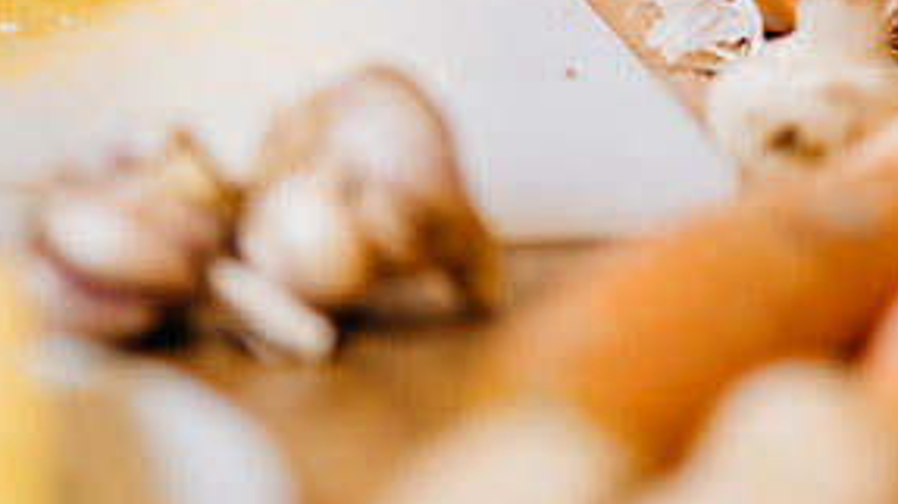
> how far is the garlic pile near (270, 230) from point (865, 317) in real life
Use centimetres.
10.1
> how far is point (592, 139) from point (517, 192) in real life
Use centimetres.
2.5
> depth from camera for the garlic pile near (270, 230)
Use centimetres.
68.6
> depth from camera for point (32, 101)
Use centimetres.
77.7
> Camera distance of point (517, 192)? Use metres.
0.745
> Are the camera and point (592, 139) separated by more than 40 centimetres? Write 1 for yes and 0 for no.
1
